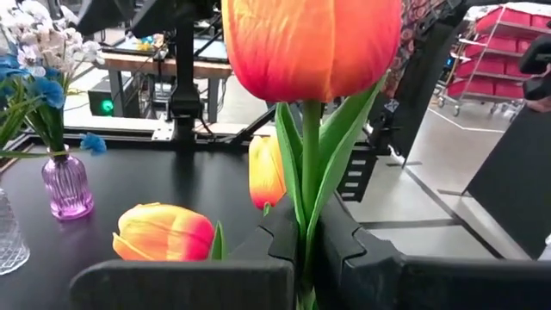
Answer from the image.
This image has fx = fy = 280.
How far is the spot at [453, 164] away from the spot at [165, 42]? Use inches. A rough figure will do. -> Looks like 112 in.
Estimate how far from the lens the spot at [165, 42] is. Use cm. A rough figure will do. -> Estimated at 171 cm.
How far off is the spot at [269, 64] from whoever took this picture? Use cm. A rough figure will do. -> Close to 7 cm.
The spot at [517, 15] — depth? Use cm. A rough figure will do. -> Approximately 344 cm.
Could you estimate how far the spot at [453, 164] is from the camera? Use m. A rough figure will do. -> About 2.85 m from the camera.
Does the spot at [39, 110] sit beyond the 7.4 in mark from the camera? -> Yes.
